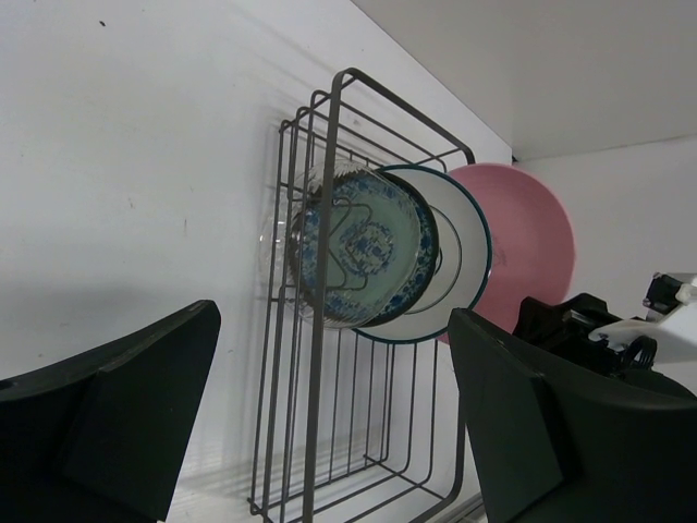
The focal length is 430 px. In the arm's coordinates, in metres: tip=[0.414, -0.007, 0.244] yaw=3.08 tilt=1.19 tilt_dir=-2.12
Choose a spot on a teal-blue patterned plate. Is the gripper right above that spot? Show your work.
Teal-blue patterned plate: pixel (365, 245)
Where the gripper would land: (89, 304)
Error right in the image: about 0.205 m
Error up in the image: about 0.057 m
Image right, in the arm's axes = (cos(yaw), sin(yaw)) = (cos(3.08), sin(3.08)) = (-0.998, 0.062)
Image up, in the arm's axes = (-sin(yaw), cos(yaw)) = (-0.062, -0.998)
Move = error right * image right + error up * image up = 0.205 * (-0.998, 0.062) + 0.057 * (-0.062, -0.998) = (-0.208, -0.044) m
Target = tip + move = (0.414, -0.007) + (-0.208, -0.044) = (0.206, -0.051) m
Distance to move = sqrt((-0.208)^2 + (-0.044)^2) = 0.213 m
Lined up (within 0.02 m)? 0.213 >= 0.02, so no
